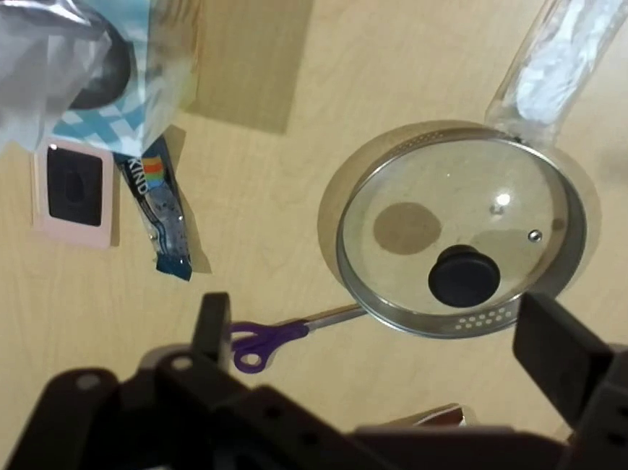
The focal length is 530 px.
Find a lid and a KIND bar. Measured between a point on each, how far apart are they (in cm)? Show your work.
Lid: at (500, 206), depth ≈ 46.5 cm
KIND bar: at (147, 170), depth ≈ 46.9 cm
Gap in the image plane ≈ 31.3 cm
Depth gap = 46.9 - 46.5 = 0.4 cm
Distance = √(gap in the image plane² + depth gap²) = √(31.3² + 0.4²) = 31.3 cm
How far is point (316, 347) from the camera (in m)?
0.590
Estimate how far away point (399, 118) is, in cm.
43.5
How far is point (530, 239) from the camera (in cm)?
47.6
